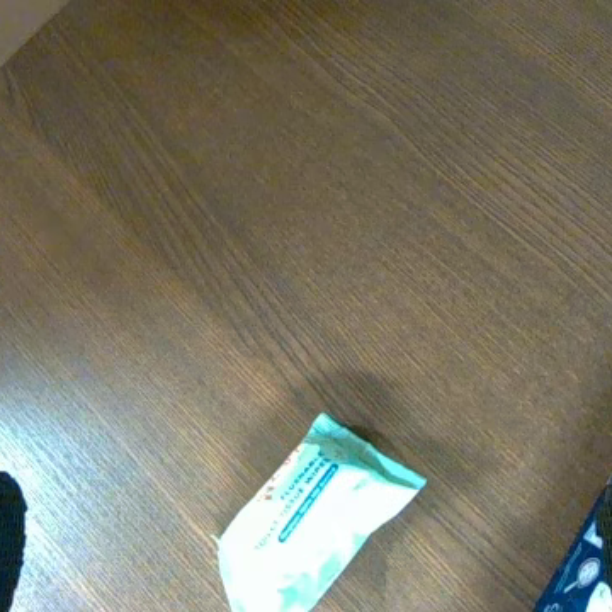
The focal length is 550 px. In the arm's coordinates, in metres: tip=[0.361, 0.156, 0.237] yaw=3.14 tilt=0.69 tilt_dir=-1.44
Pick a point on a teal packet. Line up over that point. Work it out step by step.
Teal packet: at (337, 490)
Where the gripper would land: (372, 457)
Gap right in the image ≈ -0.018 m
Gap up in the image ≈ -0.017 m
Image right, in the arm's axes = (cos(yaw), sin(yaw)) = (cos(3.14), sin(3.14)) = (-1.000, 0.002)
Image up, in the arm's axes = (-sin(yaw), cos(yaw)) = (-0.002, -1.000)
Move = gap right × image right + gap up × image up = -0.018 × (-1.000, 0.002) + (-0.017) × (-0.002, -1.000) = (0.018, 0.017) m
Target = tip + move = (0.361, 0.156) + (0.018, 0.017) = (0.379, 0.173) m
Distance to move = √(0.018² + 0.017²) = 0.025 m
Already lined up (within 0.02 m)? 0.025 ≥ 0.02, so no
